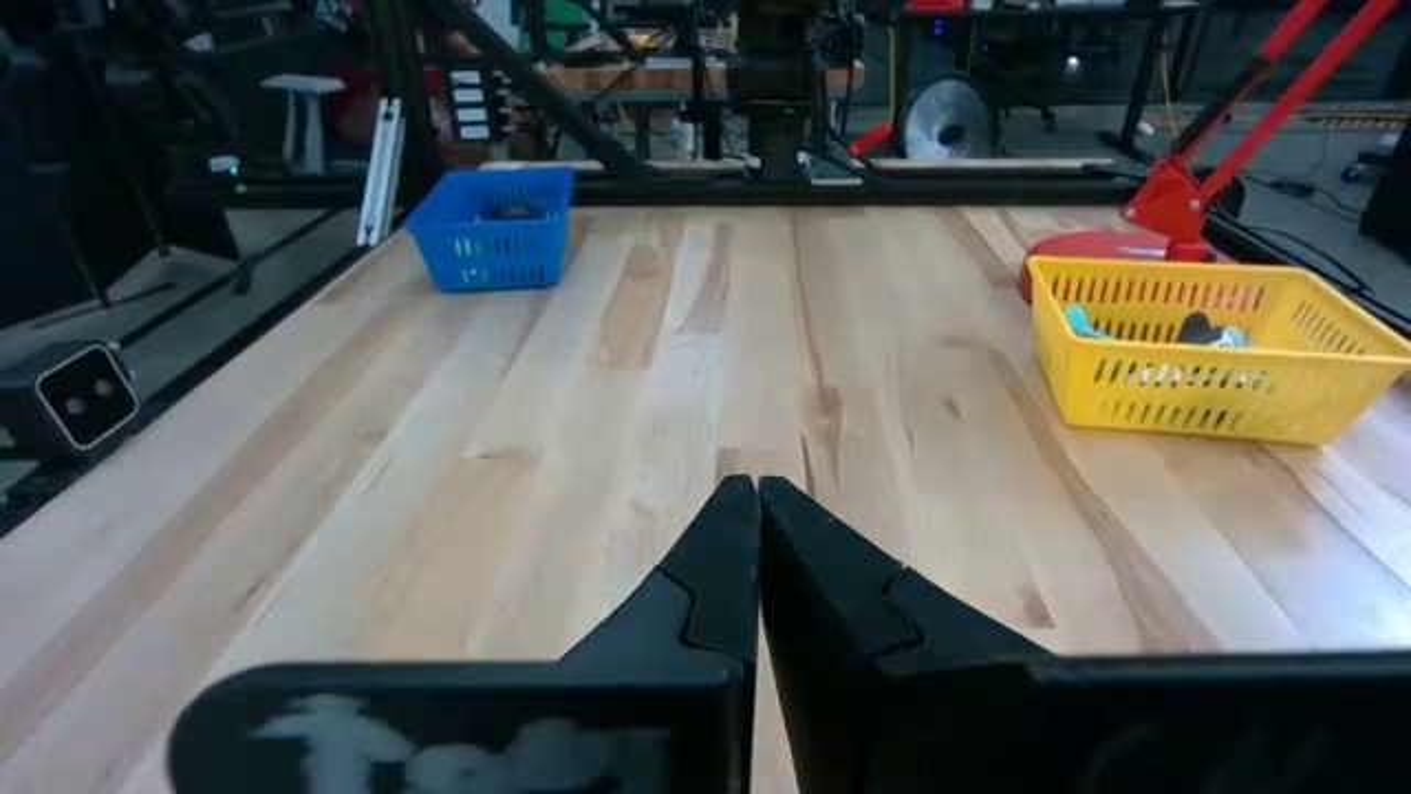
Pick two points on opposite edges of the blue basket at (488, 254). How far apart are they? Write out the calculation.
True size ~ 11.0 cm
Edge pixels: (411, 233), (567, 228)
Apparent size = sqrt((567 - 411)**2 + (233 - 228)**2) = 156 px
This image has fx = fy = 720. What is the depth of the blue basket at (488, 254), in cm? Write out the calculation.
Distance = focal length * true size / apparent size = 720 * 11.0 / 156 = 50.8 cm
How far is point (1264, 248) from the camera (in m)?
0.539
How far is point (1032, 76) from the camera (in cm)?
461.9
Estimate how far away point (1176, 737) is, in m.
0.035
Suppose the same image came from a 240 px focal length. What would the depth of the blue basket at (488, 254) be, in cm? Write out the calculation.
Distance = focal length * true size / apparent size = 240 * 11.0 / 156 = 16.9 cm
